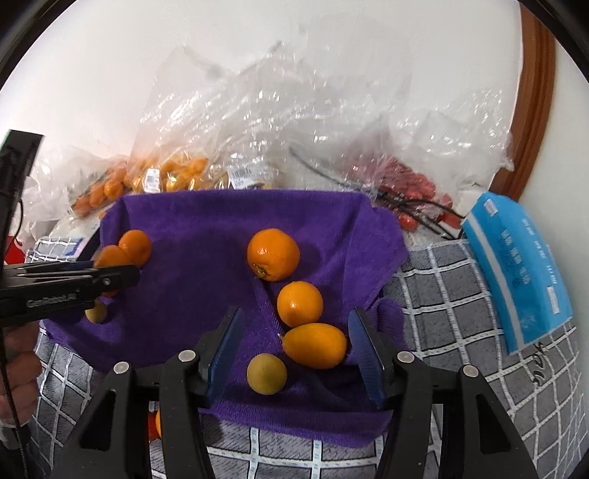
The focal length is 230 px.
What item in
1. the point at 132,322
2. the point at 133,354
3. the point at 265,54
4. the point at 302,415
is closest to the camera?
the point at 302,415

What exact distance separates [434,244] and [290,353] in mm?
181

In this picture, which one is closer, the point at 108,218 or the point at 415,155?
the point at 108,218

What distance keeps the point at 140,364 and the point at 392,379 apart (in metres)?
0.186

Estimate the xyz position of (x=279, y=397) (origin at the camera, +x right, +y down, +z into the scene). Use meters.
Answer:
(-0.010, 0.104, 0.128)

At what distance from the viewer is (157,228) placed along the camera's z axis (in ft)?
0.834

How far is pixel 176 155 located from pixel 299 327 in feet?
0.988

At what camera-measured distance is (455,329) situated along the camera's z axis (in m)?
0.152

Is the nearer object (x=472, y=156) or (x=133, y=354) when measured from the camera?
(x=133, y=354)

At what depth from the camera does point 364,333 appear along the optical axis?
0.288 ft

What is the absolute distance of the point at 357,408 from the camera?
0.358ft

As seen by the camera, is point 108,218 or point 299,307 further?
point 108,218

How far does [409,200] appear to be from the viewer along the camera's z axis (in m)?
0.241

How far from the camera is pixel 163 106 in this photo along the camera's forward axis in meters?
0.255

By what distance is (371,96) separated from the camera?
164 millimetres

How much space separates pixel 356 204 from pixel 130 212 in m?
0.286

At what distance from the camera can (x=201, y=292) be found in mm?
192

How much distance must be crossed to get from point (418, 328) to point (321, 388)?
9.5cm

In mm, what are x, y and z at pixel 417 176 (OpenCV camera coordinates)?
(160, -83, 266)

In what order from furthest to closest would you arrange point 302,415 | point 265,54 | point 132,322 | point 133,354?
1. point 265,54
2. point 132,322
3. point 133,354
4. point 302,415

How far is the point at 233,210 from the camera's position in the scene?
9.73 inches

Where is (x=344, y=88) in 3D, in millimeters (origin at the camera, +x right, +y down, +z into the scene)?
(44, -136, 174)

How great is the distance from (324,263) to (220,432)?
0.166 meters
